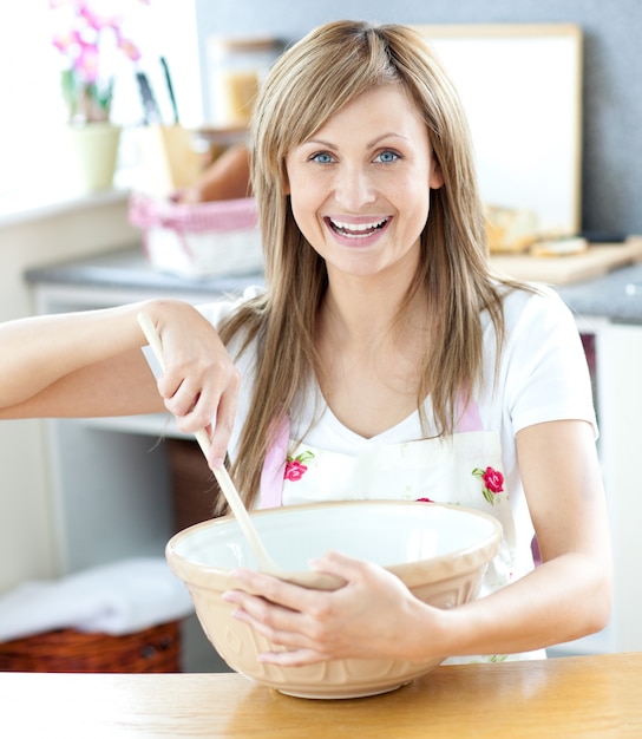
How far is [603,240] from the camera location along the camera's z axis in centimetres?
252

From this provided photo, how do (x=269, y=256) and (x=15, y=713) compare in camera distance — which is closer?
(x=15, y=713)

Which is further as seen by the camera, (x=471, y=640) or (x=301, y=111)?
(x=301, y=111)

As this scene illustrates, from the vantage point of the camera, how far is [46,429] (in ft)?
9.02

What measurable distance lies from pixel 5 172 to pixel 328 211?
1.69 m

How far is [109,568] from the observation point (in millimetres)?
2771

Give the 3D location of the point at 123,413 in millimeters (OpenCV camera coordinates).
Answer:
(-241, 54, 1615)

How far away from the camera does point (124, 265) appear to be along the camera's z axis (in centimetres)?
276

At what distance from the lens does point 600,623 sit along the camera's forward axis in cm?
123

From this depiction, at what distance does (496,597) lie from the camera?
1118 millimetres

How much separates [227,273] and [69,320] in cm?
107

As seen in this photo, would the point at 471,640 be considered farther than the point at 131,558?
No

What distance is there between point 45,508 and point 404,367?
57.3 inches

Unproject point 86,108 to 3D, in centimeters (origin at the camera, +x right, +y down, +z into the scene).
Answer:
(-52, -58, 292)

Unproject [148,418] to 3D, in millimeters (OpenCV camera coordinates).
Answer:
(-351, 99, 2689)

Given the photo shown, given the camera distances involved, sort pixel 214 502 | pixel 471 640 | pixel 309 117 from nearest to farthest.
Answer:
pixel 471 640, pixel 309 117, pixel 214 502

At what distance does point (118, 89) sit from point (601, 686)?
98.1 inches

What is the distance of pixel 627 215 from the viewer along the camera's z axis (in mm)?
2650

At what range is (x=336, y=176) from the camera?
4.75 feet

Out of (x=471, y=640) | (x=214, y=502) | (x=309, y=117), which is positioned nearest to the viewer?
(x=471, y=640)

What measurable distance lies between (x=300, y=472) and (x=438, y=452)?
0.53 ft

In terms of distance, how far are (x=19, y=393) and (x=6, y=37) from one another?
169 centimetres

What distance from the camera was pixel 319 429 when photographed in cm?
154
